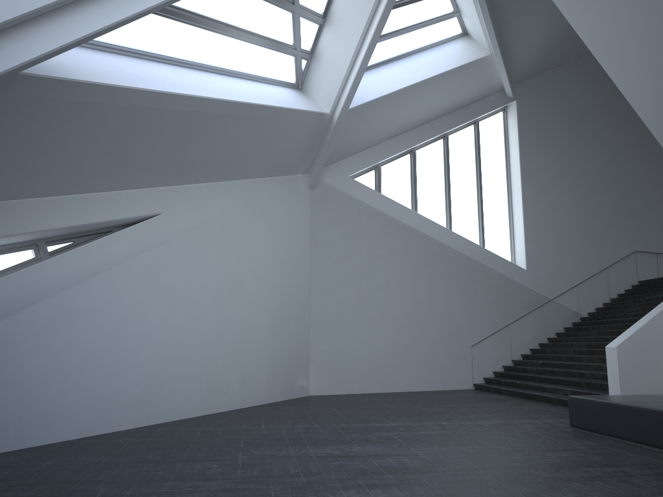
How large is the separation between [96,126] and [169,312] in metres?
3.53

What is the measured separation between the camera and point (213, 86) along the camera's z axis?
10.4 m

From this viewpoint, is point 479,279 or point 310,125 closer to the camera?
point 310,125

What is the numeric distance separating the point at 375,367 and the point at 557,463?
31.7 ft

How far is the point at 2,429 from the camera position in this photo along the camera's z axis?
23.4ft

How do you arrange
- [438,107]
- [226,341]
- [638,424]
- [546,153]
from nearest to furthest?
[638,424] → [226,341] → [438,107] → [546,153]

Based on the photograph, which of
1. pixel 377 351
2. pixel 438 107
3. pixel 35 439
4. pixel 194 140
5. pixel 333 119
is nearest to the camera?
pixel 35 439

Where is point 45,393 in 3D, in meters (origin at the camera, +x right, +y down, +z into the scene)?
(-3.85, 1.96, 7.73)

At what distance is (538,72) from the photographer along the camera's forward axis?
65.9 ft

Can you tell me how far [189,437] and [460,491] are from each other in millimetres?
4493

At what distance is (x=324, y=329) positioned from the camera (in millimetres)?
15478

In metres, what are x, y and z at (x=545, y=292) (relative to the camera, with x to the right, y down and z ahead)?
(7.04, 1.44, 18.88)

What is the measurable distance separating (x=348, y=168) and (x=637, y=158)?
1235 centimetres

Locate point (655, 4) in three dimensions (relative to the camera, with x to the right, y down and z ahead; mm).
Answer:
(5500, -4137, 9745)

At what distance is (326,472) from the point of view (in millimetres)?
5934

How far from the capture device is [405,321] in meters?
16.5

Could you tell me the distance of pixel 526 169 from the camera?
19377 mm

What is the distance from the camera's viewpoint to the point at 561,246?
19471 millimetres

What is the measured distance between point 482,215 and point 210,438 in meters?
13.2

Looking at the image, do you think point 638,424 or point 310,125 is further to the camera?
point 310,125

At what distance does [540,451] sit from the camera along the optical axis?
7.09 metres

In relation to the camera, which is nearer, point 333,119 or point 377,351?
point 333,119

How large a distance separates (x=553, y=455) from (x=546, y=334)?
12556 millimetres
